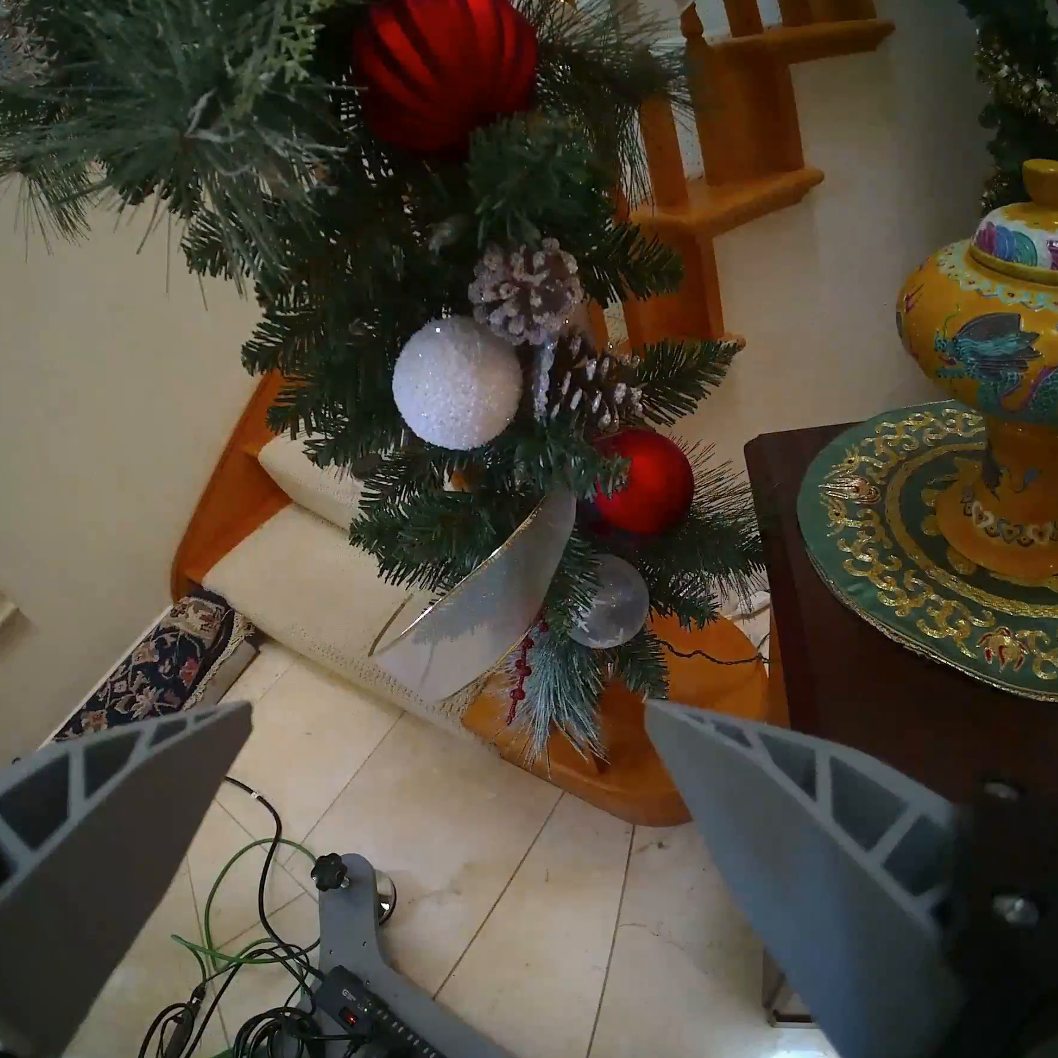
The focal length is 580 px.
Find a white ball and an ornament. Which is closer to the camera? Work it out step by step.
White ball: pixel (455, 381), depth ≈ 28.0 cm
Ornament: pixel (614, 618), depth ≈ 46.4 cm
Depths: 28.0 < 46.4
Answer: white ball
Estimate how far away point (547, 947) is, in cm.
81.3
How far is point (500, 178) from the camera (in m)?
0.199
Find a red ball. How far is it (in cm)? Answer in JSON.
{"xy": [444, 53], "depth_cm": 18.7}
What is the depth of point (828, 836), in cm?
6.2
